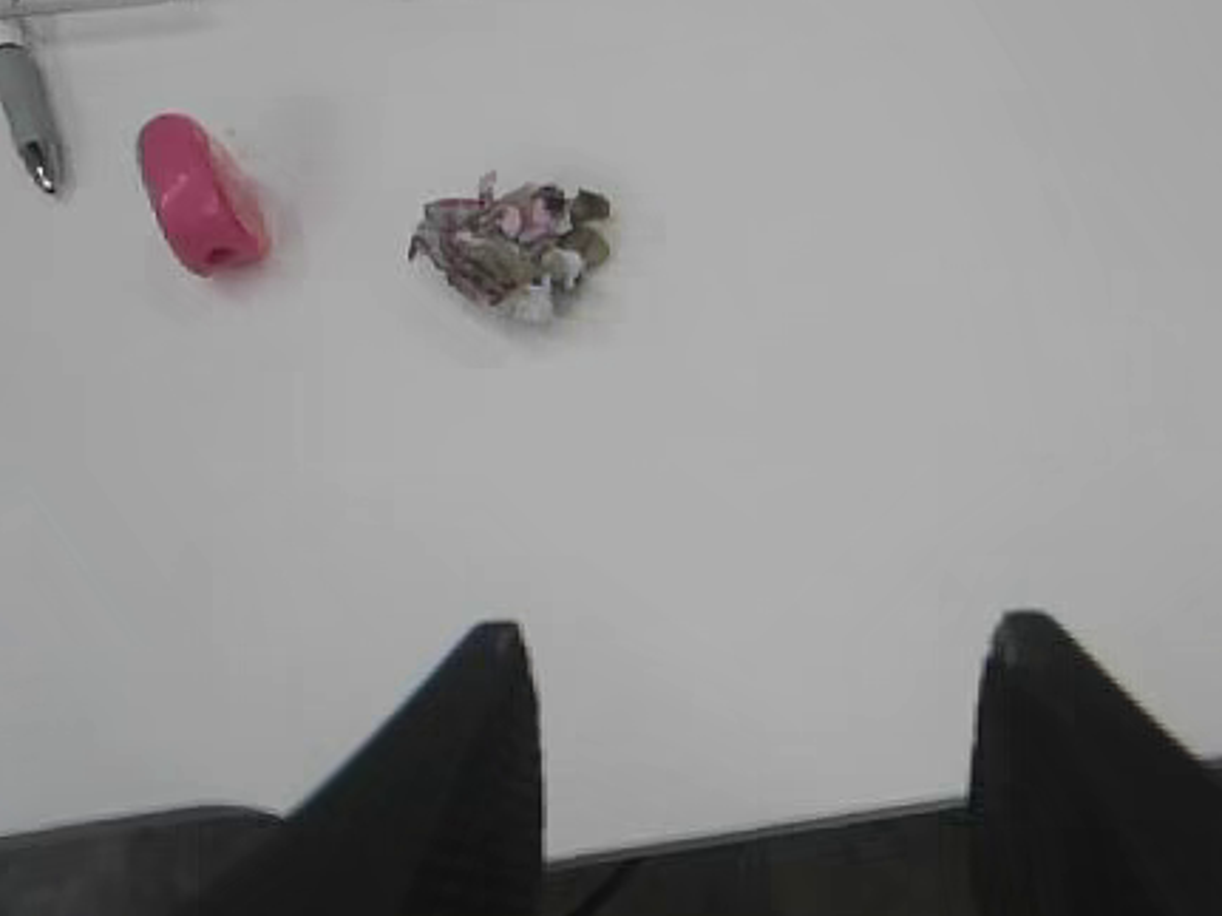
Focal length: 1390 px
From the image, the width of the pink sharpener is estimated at 2.6 centimetres.
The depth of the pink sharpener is 36.1 centimetres.
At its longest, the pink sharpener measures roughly 4.4 centimetres.
